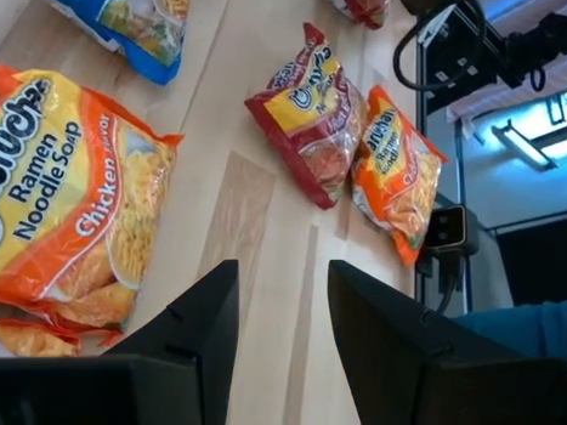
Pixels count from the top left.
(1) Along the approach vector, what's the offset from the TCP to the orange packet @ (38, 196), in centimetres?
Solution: Around 7.7 centimetres to go.
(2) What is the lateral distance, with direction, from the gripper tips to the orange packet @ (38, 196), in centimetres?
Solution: I'd say 10.8 centimetres left.
